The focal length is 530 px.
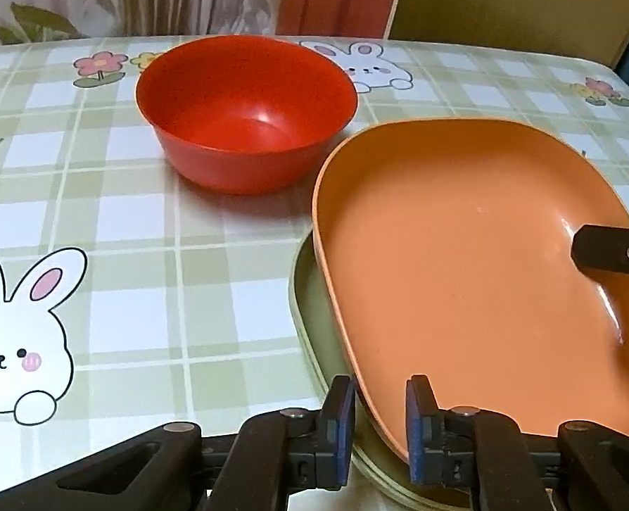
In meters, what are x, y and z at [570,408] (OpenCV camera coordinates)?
(0.097, 0.059, 0.182)

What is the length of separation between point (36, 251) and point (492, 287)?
0.663 feet

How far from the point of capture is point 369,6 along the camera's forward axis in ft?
1.39

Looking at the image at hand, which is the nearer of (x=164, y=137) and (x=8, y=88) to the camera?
(x=164, y=137)

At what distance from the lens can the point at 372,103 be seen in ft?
1.13

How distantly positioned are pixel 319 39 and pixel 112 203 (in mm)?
247

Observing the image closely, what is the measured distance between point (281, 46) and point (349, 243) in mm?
139

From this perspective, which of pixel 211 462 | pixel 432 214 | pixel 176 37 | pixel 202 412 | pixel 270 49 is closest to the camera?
pixel 211 462

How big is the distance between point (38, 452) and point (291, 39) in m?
0.36

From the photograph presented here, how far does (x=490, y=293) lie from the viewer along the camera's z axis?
210 millimetres

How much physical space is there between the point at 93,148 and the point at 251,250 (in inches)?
4.49

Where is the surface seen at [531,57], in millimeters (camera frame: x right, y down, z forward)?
(208, -195, 464)

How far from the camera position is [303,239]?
0.24 m

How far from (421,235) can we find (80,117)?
211 mm

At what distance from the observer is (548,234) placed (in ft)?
0.76

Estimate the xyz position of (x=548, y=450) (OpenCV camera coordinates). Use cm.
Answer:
(4.1, 3.5, 8.5)

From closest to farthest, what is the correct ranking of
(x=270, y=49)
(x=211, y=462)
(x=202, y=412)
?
(x=211, y=462) < (x=202, y=412) < (x=270, y=49)

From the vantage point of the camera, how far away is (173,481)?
0.08m

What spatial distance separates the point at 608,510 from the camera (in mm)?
59

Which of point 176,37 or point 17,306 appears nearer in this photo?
point 17,306

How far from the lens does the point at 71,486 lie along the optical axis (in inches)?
2.84

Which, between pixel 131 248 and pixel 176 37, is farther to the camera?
pixel 176 37

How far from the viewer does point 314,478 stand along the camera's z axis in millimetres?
97
